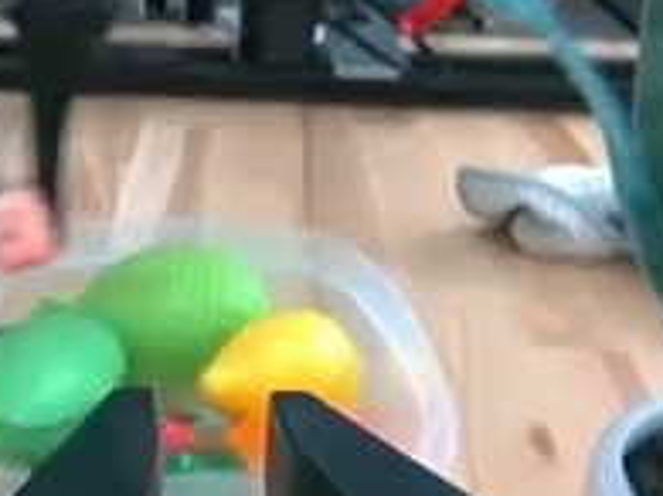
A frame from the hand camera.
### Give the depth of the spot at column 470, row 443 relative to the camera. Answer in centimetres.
39.9 centimetres

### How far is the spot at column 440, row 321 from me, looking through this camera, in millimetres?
476 millimetres

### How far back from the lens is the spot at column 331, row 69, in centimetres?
72.5 centimetres

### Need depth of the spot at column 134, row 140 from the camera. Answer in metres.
0.639 metres

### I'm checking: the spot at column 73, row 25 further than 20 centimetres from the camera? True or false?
true

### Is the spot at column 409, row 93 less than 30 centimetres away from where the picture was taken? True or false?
false

